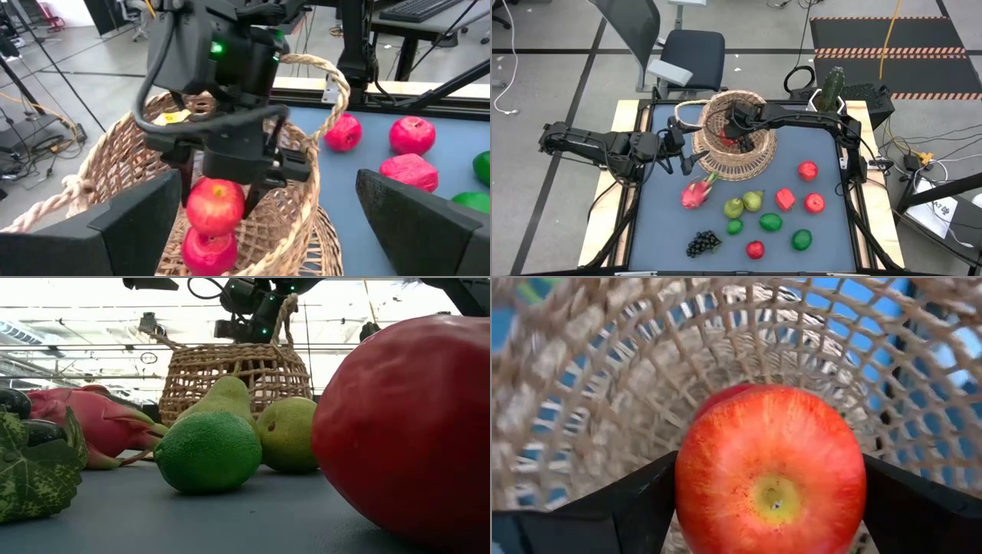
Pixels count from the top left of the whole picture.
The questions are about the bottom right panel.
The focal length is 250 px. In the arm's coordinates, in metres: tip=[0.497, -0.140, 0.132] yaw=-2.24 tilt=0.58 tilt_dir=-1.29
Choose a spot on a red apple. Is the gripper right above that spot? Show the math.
Red apple: at (771, 480)
Going straight down, the gripper lands at: (762, 459)
Gap right in the image ~ -0.010 m (measured parallel to the ground, though from here the point appears right of the landing spot)
Gap up in the image ~ -0.004 m
Image right, in the arm's axes = (cos(yaw), sin(yaw)) = (cos(-2.24), sin(-2.24)) = (-0.620, -0.784)
Image up, in the arm's axes = (-sin(yaw), cos(yaw)) = (0.784, -0.620)
Move = gap right * image right + gap up * image up = -0.010 * (-0.620, -0.784) + (-0.004) * (0.784, -0.620) = (0.003, 0.010) m
Goal = tip + move = (0.497, -0.140) + (0.003, 0.010) = (0.500, -0.130) m
Length of the move = sqrt(0.003**2 + 0.010**2) = 0.010 m
Lined up (within 0.02 m)? 0.010 < 0.02, so yes
